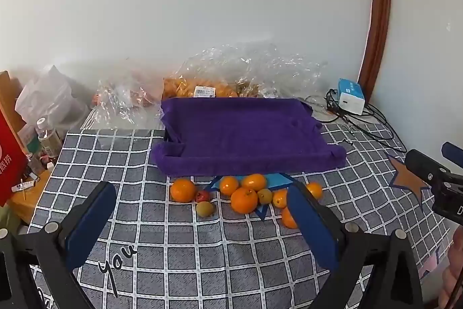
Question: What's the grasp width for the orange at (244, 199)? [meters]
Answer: Roughly 0.04 meters.

